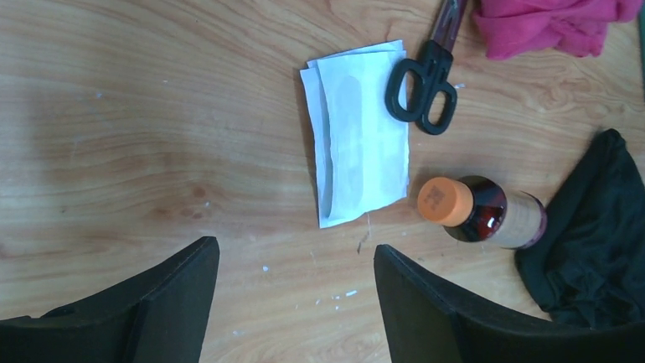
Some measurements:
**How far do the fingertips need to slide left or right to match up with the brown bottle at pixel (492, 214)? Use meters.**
0.121 m to the right

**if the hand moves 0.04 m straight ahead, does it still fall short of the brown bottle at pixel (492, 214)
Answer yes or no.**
yes

